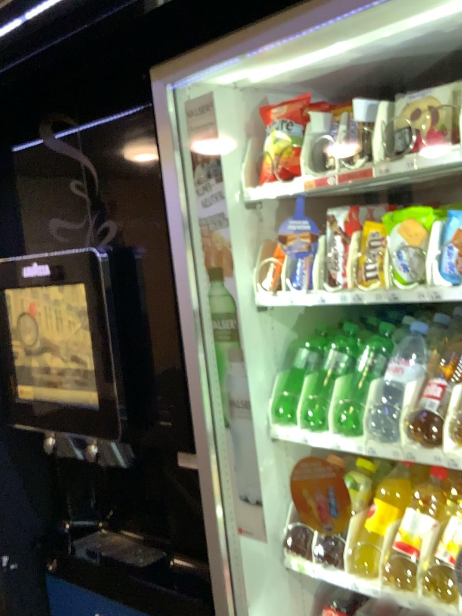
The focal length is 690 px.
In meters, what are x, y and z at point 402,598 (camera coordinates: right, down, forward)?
(0.31, 0.52, 1.24)

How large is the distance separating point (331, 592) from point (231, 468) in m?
0.41

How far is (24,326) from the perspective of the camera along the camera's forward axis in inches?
67.7

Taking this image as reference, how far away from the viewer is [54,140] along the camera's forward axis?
1.57m

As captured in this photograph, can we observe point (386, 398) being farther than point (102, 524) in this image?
No

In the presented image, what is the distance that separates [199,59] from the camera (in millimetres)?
1171

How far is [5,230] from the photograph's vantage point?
70.0 inches

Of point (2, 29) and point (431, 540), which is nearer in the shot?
point (2, 29)

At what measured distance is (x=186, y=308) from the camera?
129 centimetres

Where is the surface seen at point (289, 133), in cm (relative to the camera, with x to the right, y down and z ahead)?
(11, -34, 134)

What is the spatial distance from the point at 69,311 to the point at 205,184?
519 mm

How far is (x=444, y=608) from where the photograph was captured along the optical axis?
1.17 metres

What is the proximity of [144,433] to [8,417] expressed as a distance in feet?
1.58

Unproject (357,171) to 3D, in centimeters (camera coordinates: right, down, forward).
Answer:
(22, -23, 119)

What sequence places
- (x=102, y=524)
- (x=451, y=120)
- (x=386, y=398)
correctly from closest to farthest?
(x=451, y=120) < (x=386, y=398) < (x=102, y=524)

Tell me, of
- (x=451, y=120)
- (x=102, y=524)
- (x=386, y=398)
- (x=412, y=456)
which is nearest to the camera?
(x=451, y=120)

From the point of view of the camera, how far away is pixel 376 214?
133cm

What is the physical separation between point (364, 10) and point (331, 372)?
0.68 m

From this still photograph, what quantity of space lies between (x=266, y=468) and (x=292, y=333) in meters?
0.29

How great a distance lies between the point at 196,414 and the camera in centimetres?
135

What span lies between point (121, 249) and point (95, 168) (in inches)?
7.5

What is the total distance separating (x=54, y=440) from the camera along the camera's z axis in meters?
1.76

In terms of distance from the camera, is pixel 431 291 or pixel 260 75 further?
pixel 260 75
